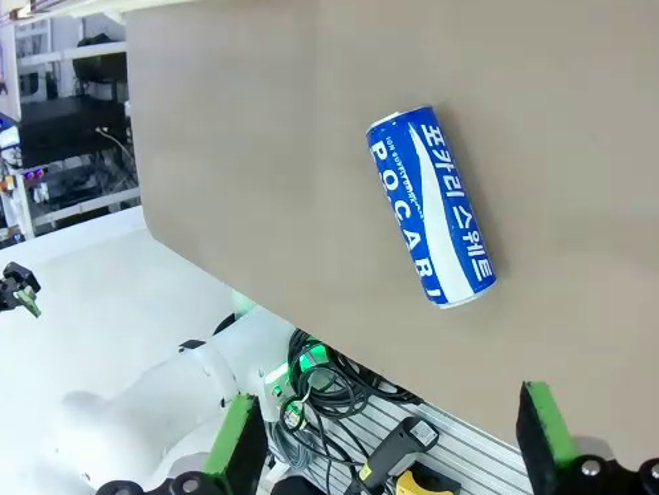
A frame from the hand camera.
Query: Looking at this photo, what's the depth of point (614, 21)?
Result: Somewhere near 200 mm.
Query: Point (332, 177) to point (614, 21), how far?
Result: I'd say 211 mm.
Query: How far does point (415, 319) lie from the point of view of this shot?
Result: 327 mm.
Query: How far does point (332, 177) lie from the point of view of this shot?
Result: That's 338 mm.
